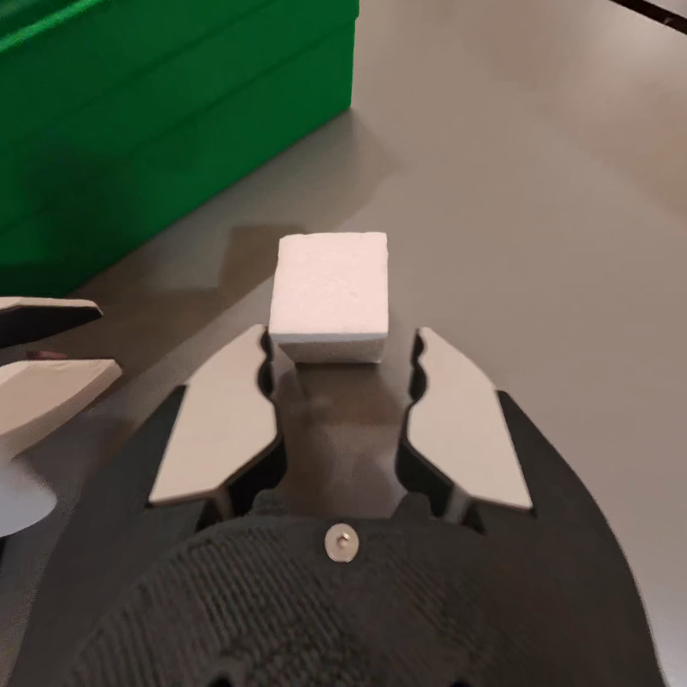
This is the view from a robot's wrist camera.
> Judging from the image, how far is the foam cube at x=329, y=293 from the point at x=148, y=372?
124 mm
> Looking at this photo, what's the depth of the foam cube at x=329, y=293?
121 mm
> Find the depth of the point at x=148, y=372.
168 mm
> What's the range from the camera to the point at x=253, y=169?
209 mm
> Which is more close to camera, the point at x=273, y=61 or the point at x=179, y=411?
the point at x=179, y=411
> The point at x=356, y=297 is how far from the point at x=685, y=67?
322 mm
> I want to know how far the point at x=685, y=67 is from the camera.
212 mm
